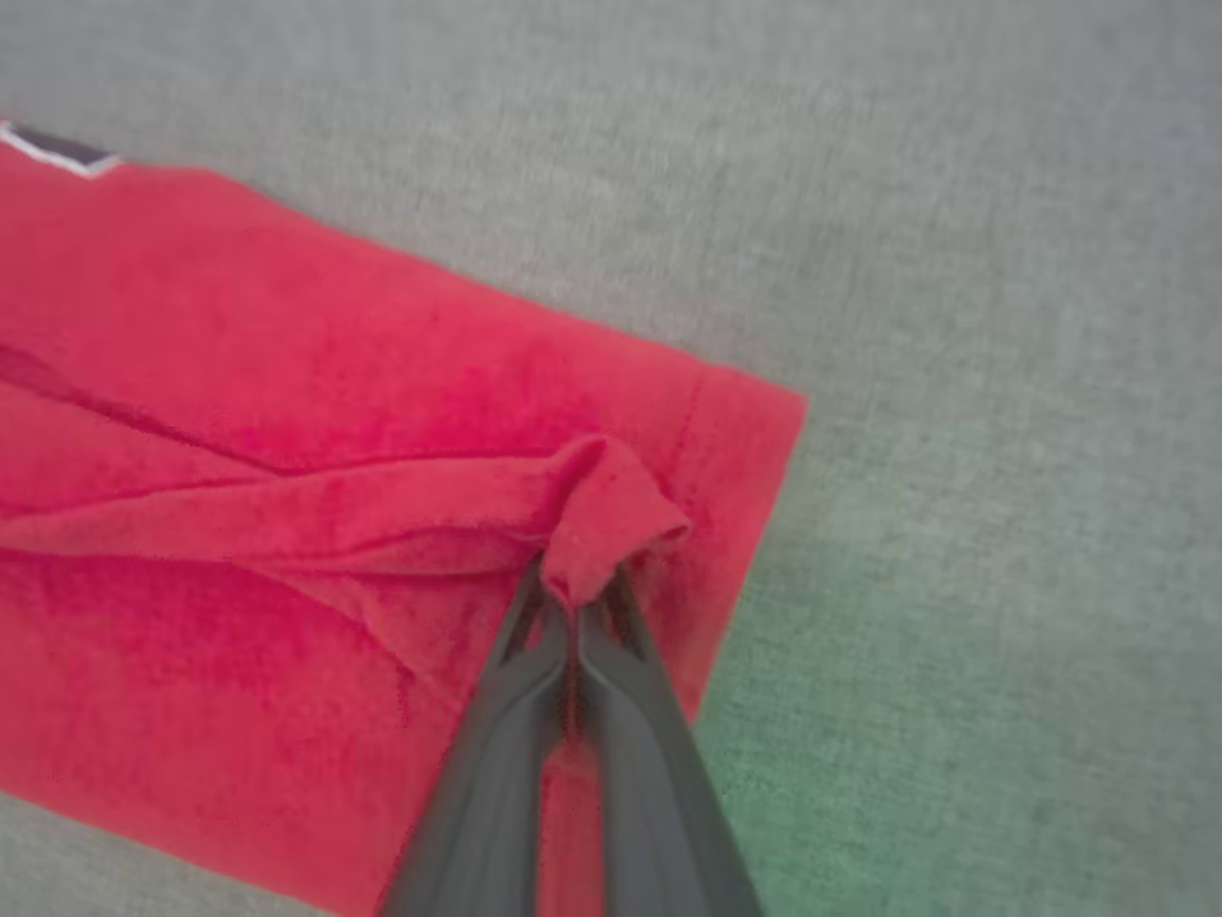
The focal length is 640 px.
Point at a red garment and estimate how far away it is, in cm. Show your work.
Pixel: (176, 455)
Endpoints: (63, 812), (287, 210)
Apparent span = √((287 − 63)² + (812 − 210)²) = 642 px
Actual span ≈ 13.0 cm
Distance = focal length × actual span ÷ apparent span = 640 × 13.0 ÷ 642 = 13.0 cm
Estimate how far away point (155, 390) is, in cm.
12.7
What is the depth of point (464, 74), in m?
0.147
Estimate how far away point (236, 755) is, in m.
0.118
